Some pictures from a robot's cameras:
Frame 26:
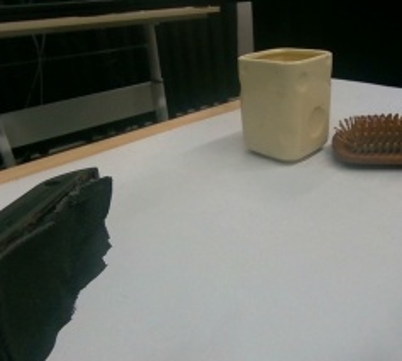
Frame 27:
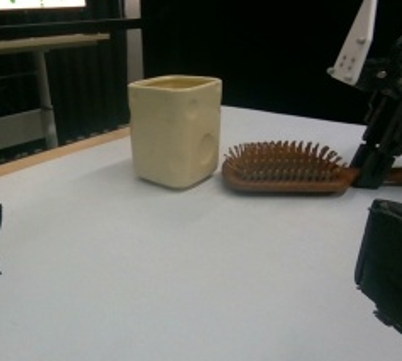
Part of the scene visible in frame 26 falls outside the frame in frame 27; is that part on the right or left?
left
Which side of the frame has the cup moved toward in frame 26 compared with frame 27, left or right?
right
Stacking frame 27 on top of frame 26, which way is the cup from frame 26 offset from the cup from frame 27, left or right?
right
